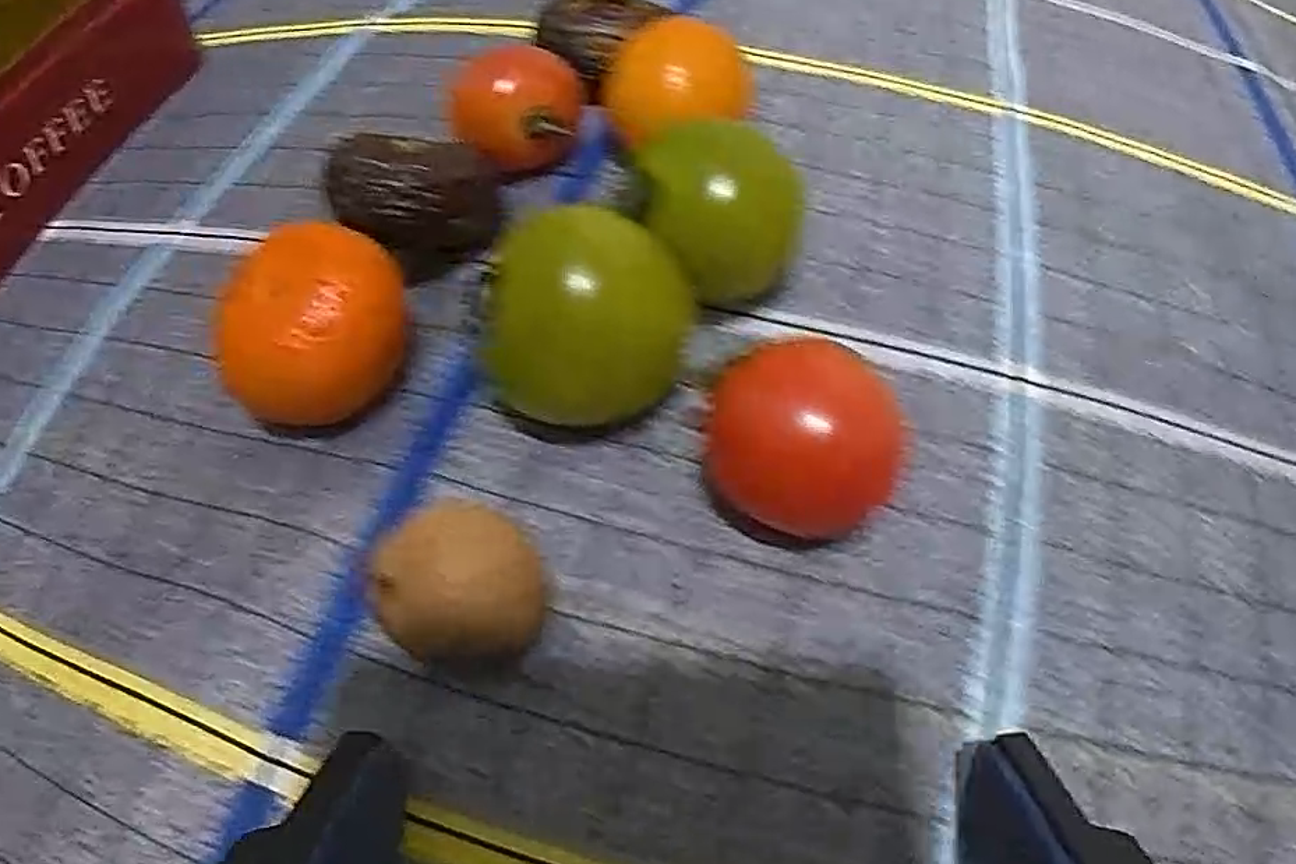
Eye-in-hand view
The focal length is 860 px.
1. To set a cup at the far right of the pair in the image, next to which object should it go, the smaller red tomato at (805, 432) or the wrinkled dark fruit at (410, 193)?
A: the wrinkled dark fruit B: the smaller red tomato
B
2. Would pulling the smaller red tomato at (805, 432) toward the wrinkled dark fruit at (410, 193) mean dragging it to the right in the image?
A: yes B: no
B
